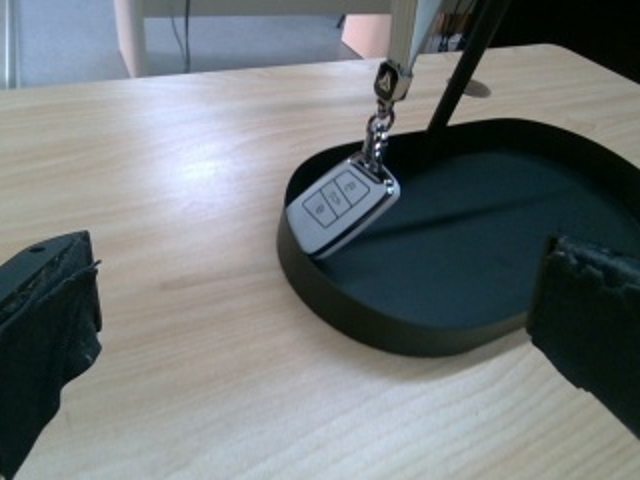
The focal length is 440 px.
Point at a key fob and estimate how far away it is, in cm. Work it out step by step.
Position in the image: (349, 197)
Edge pixels: (319, 178), (361, 229)
Size in pixels = √((361 − 319)² + (229 − 178)²) = 66 px
True size ≈ 3.9 cm
Depth = focal length × true size / size in pixels = 440 × 3.9 / 66 = 26.0 cm
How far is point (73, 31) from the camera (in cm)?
213.1
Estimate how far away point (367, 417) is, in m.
0.201
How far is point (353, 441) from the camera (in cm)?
19.3
